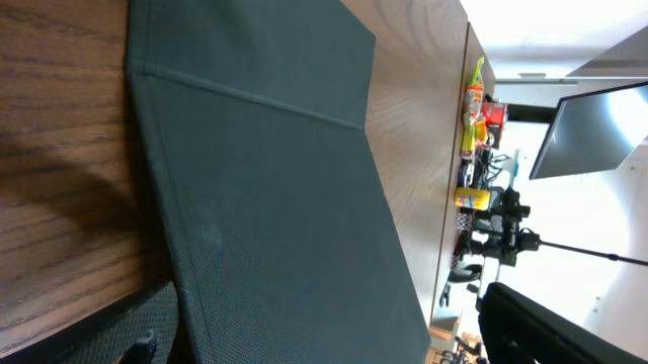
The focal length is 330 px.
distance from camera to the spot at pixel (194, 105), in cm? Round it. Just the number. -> 12
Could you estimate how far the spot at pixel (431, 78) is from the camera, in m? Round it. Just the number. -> 0.49
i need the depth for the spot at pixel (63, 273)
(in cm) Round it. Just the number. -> 10
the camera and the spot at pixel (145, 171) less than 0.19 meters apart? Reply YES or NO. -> YES.
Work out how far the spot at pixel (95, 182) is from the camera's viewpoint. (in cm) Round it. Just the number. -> 10
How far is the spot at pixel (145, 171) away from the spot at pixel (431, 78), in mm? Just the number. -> 458
